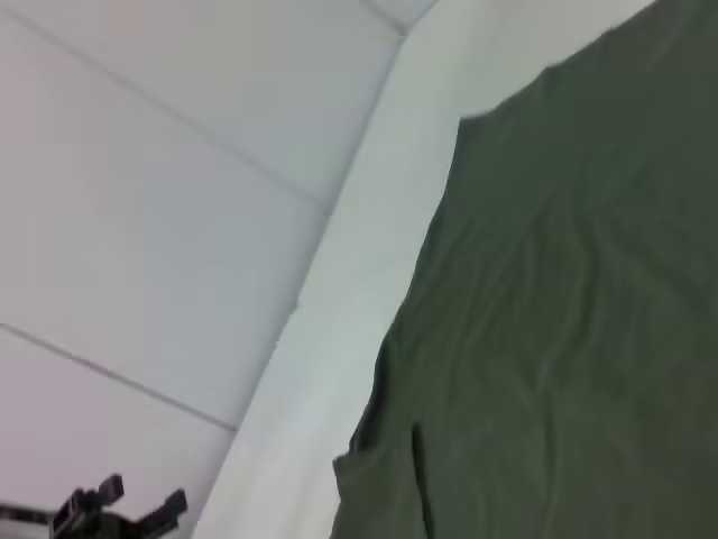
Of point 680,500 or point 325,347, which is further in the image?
point 325,347

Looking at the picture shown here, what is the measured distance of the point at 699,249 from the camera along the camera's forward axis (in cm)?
38.3

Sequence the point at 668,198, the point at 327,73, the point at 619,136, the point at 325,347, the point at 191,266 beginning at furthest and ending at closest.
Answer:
the point at 327,73
the point at 191,266
the point at 325,347
the point at 619,136
the point at 668,198

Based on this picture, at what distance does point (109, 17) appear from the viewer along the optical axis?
3.327ft

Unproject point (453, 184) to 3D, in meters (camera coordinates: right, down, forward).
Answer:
(0.095, -0.094, 0.733)

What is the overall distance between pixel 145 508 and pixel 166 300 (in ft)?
0.916

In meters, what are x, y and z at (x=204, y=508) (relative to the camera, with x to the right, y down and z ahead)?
(-0.218, 0.319, 0.926)

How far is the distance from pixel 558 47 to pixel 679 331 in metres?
0.417

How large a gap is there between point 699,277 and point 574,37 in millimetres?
378

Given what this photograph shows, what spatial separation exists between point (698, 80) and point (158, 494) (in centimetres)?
80.0

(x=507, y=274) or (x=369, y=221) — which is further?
(x=369, y=221)

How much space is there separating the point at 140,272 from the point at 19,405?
0.748 ft

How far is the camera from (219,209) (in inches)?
40.93

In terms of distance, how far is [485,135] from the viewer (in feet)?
2.403

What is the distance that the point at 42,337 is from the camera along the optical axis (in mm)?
885

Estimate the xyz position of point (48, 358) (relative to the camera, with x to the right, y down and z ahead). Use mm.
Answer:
(-408, 112, 884)

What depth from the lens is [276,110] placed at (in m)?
1.127

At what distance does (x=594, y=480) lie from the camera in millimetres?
361

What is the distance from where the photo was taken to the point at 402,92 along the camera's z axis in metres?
1.123

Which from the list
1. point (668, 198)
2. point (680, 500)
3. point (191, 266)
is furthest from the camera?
point (191, 266)

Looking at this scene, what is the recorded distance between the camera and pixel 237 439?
37.51 inches

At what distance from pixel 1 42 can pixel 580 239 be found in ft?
2.747

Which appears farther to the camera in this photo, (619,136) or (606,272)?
(619,136)
